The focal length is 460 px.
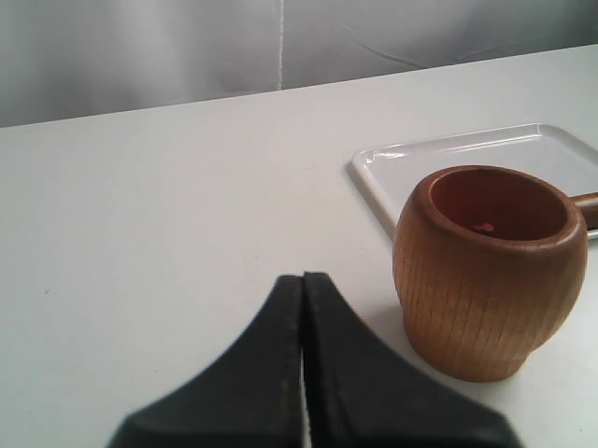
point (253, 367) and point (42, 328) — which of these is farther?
point (42, 328)

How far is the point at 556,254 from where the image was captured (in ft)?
0.71

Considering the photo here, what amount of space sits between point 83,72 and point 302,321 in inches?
25.05

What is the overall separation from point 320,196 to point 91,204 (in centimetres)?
23.8

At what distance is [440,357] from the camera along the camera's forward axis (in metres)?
0.28

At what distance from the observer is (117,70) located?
0.63m

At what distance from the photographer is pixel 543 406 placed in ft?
0.91

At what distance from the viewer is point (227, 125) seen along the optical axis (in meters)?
0.57

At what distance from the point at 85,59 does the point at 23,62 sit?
79mm

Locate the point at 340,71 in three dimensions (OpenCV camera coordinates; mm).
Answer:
(67, -203, 709)

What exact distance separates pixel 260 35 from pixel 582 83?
43.0cm

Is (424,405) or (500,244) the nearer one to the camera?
(424,405)

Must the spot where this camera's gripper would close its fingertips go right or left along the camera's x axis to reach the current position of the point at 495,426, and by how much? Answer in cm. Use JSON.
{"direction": "right", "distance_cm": 2.1}

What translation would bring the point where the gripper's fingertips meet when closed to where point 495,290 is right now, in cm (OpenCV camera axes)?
(9.5, 1.1, 10.7)

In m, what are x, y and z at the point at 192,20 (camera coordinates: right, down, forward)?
(-0.136, -0.239, 0.603)

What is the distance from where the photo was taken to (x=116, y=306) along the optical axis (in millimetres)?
376

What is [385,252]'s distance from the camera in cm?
37.6

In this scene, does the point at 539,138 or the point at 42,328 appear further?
the point at 539,138

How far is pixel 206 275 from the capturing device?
383 millimetres

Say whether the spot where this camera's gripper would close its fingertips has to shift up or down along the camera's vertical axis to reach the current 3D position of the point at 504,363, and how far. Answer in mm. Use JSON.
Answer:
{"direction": "down", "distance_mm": 61}

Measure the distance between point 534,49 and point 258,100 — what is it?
1.665 feet

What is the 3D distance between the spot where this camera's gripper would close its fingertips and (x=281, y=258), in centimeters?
26.7

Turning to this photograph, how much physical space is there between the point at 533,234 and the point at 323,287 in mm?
208

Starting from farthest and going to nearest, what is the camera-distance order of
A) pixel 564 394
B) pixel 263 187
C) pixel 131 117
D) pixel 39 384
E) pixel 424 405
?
pixel 131 117, pixel 263 187, pixel 39 384, pixel 564 394, pixel 424 405

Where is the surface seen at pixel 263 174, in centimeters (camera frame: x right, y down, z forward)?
(-3.6, -3.1, 48.5)

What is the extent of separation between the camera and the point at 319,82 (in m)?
0.71

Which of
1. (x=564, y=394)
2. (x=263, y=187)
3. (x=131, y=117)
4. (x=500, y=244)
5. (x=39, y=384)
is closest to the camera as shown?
(x=500, y=244)
